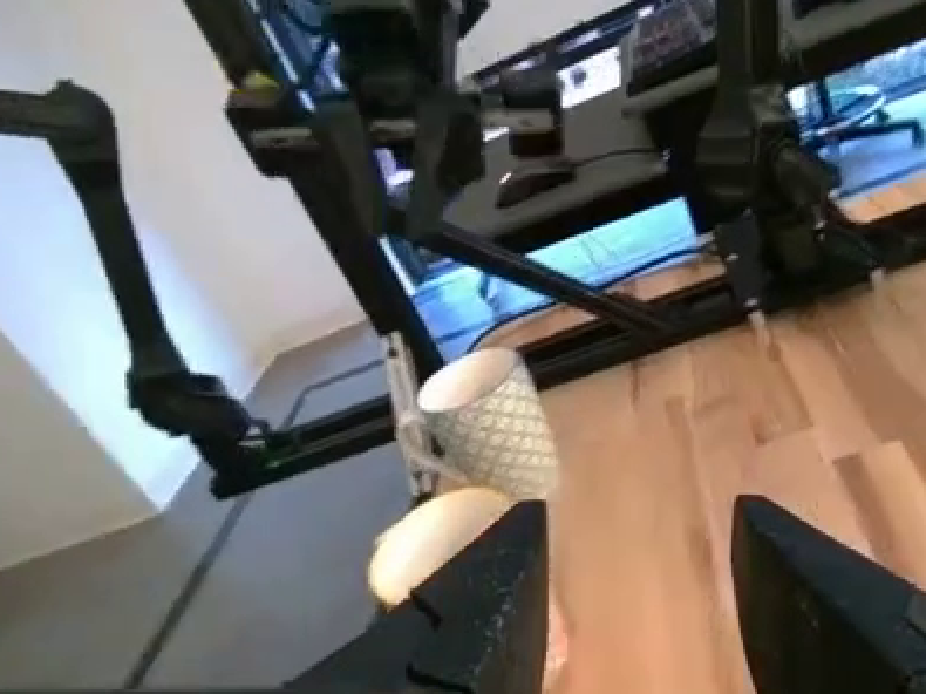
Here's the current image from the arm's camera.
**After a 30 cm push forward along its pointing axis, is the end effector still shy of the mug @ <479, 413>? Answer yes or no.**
Yes

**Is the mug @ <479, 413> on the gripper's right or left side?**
Left

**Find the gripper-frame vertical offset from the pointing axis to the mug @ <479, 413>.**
Down: 14.2 cm

